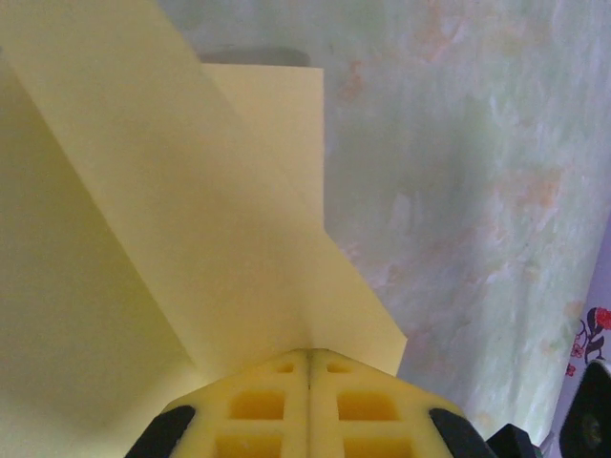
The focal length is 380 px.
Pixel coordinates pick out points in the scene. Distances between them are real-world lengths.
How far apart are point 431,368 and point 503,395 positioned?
0.17m

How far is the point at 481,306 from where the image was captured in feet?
0.78

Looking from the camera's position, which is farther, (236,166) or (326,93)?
(326,93)

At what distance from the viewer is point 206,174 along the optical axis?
65 mm

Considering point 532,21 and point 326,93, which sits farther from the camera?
point 532,21

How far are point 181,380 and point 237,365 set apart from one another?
0.02 m

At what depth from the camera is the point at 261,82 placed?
0.09m

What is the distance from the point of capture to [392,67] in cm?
12.8

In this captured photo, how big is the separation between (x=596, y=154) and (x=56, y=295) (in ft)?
1.53

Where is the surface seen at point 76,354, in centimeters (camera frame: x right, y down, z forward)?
(-4.7, 2.6, 7.6)

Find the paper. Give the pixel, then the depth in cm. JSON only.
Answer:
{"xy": [191, 219], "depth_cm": 6.8}

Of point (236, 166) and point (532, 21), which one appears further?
point (532, 21)

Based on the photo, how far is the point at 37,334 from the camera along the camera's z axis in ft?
0.23

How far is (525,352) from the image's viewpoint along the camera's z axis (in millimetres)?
342

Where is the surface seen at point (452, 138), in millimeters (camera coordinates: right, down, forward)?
(65, -40, 166)

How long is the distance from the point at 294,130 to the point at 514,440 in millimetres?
153

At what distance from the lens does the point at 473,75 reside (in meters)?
0.17

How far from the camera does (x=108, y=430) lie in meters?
0.08
